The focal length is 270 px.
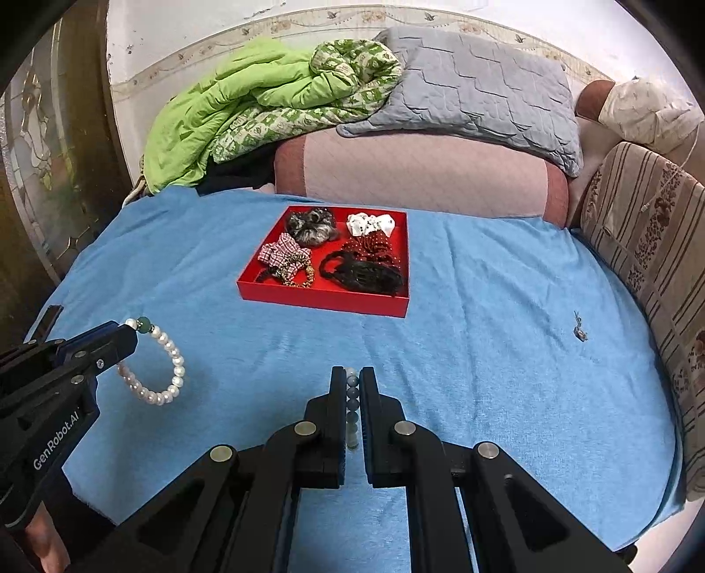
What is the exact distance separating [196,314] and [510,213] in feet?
2.328

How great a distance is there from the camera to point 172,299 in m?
0.371

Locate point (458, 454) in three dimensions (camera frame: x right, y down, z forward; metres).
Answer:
(0.034, 0.046, 0.069)

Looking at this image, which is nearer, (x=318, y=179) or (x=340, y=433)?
(x=340, y=433)

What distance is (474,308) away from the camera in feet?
1.177

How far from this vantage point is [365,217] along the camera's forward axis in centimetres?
46.1

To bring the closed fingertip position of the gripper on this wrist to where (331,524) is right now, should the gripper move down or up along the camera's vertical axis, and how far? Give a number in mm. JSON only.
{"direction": "down", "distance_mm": 153}

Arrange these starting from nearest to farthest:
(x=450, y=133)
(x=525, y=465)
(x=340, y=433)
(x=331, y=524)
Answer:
(x=340, y=433) < (x=331, y=524) < (x=525, y=465) < (x=450, y=133)

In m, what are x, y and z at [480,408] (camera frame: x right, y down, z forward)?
(0.144, 0.113, 0.254)

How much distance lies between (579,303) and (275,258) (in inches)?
20.85

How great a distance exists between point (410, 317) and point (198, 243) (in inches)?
17.01

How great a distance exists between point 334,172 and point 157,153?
59.1 cm

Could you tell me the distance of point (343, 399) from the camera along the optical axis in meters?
0.098

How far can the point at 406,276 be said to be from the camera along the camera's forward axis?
1.200ft

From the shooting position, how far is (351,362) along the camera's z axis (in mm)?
306

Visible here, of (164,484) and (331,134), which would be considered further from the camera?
(331,134)

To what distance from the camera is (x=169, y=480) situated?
0.188 meters

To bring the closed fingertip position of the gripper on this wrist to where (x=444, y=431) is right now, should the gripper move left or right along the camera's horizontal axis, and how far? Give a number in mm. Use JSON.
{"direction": "right", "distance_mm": 96}

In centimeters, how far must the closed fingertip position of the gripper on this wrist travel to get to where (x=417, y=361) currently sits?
19.5

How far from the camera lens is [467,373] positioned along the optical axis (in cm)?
28.8

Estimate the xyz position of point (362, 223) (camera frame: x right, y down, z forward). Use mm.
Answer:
(25, -139, 451)

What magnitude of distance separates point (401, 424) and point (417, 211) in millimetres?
587

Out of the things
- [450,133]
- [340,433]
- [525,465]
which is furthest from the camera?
[450,133]

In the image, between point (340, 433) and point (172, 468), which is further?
point (172, 468)

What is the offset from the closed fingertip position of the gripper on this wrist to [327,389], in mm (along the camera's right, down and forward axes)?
(-23, 55, 152)

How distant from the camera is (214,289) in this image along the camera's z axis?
0.391m

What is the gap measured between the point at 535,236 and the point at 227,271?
652 mm
